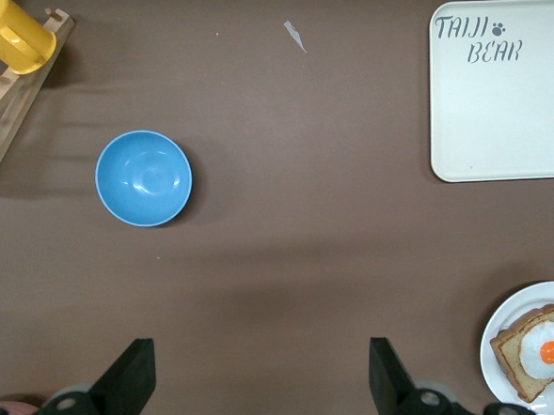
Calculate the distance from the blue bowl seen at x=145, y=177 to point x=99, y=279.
~0.179m
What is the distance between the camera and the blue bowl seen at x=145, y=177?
~0.549m
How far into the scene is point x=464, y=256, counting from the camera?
~0.563m
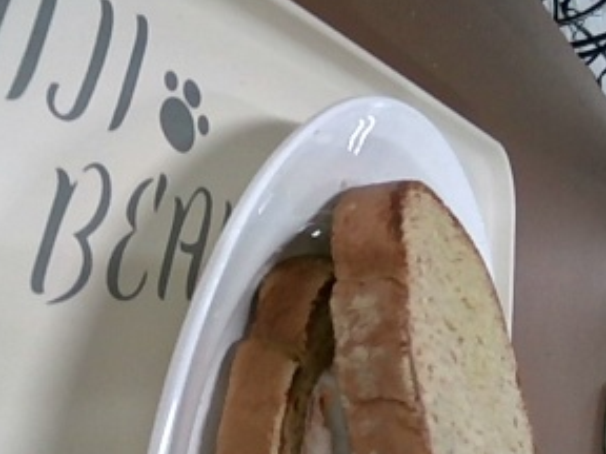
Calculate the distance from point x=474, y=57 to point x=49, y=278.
~0.306m
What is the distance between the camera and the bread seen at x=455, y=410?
~0.199m
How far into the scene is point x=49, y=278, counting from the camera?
~0.162m
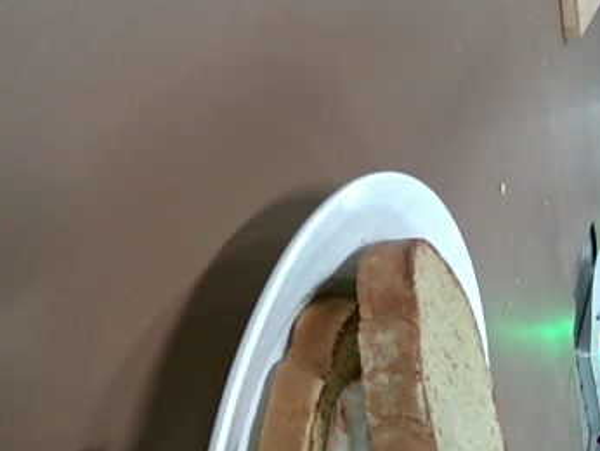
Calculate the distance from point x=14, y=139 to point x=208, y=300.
~0.074m
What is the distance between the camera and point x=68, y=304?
~0.148m
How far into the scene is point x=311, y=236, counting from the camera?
~0.178m
